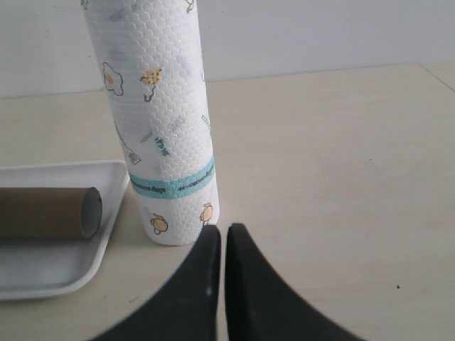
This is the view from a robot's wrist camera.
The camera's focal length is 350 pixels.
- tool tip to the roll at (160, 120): 16.9 cm
